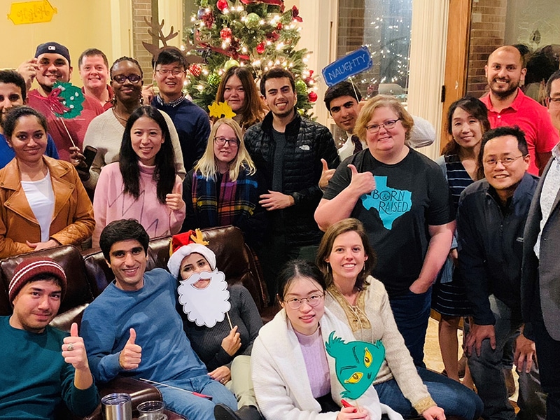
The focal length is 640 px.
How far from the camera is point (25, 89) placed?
133 inches

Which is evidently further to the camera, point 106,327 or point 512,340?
point 512,340

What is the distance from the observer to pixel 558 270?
2.38 m

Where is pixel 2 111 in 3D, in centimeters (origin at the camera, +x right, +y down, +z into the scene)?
(-140, -50, 317)

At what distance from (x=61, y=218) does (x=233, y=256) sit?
862 millimetres

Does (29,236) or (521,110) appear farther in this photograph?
(521,110)

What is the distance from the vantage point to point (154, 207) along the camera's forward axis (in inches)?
124

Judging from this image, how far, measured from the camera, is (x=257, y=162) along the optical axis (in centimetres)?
348

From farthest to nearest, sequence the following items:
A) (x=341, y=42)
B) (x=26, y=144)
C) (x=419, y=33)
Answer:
(x=341, y=42) → (x=419, y=33) → (x=26, y=144)

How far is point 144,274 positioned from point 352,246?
2.89ft

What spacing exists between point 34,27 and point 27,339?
7.49 metres

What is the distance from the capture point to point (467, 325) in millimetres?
3239

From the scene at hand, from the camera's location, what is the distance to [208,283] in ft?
9.10

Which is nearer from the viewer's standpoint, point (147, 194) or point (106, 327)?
point (106, 327)

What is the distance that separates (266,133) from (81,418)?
1.85 meters

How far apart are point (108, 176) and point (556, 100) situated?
198cm

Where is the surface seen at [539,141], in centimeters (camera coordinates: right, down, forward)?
(139, -37, 352)

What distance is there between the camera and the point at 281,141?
11.3ft

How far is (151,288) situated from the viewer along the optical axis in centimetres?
263

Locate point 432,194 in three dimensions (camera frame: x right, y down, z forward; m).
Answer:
(0.63, -0.06, 2.71)

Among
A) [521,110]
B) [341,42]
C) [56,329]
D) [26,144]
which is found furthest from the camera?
[341,42]

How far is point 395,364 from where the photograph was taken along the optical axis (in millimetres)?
2569

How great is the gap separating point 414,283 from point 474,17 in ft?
8.85
